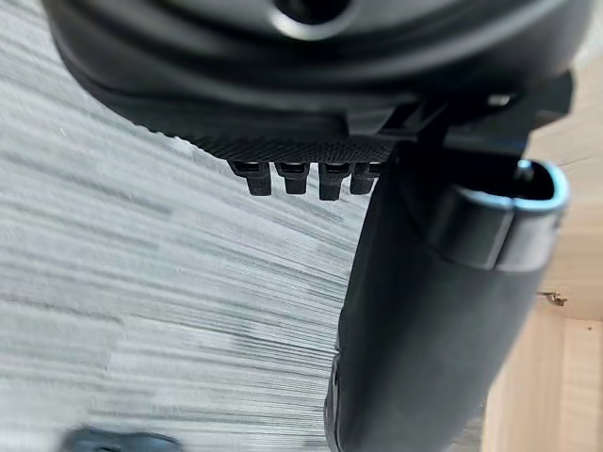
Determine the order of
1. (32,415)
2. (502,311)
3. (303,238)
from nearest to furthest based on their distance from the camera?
1. (502,311)
2. (32,415)
3. (303,238)

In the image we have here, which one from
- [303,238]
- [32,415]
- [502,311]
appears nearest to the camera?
[502,311]

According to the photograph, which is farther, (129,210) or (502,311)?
(129,210)

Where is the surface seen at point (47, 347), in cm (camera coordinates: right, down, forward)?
(-39.5, 16.1, 41.1)

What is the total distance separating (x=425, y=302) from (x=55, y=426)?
601mm

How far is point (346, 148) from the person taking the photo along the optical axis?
6.2 centimetres

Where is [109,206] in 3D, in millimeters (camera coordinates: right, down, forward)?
(-338, -55, 466)

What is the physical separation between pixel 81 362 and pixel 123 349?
0.056 m

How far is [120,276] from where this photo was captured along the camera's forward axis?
18.32 inches

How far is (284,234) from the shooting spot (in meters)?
0.627

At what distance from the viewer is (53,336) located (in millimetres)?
416

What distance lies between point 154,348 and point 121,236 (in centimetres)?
19.8

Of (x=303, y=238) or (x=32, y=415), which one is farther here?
(x=303, y=238)

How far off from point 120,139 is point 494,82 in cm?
58.6

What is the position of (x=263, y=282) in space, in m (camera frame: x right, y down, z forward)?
(-0.107, 0.089, 0.592)

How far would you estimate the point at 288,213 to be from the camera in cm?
63.8

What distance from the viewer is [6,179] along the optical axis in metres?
0.404

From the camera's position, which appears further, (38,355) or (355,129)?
(38,355)

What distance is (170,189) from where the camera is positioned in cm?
51.4

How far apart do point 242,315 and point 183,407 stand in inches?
7.14

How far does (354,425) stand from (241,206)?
1.812 ft

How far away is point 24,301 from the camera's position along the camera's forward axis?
403 millimetres

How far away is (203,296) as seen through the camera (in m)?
0.530
